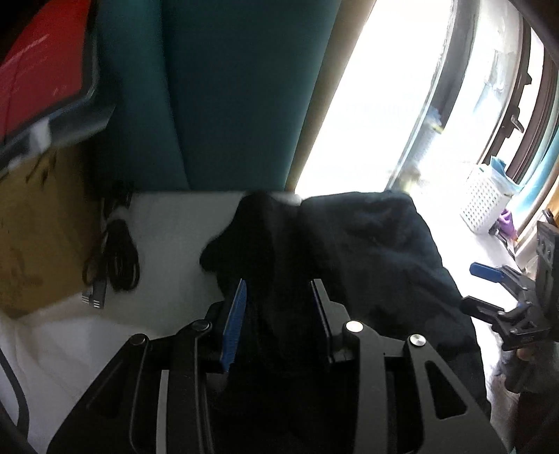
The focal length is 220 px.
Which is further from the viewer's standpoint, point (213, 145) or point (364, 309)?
point (213, 145)

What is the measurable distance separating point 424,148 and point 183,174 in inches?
17.82

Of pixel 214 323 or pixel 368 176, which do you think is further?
pixel 368 176

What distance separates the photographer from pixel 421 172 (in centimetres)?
39.1

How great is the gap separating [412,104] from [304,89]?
0.958ft

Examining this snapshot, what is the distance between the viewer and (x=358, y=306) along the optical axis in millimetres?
146

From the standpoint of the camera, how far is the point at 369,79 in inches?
10.04

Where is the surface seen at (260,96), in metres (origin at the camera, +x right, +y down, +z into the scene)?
(-0.015, -0.119, 0.161)

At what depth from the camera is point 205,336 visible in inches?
2.68

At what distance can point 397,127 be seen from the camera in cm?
33.4

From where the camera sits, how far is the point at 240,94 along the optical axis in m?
0.157

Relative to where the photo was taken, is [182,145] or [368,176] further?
[368,176]

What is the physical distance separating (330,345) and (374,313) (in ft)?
0.329

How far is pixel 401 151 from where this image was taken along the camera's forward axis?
0.374 meters

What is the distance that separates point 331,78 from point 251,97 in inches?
2.97

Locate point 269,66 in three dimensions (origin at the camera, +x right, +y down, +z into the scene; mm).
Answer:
(-6, -132, 133)

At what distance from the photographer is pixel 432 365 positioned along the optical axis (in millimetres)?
47
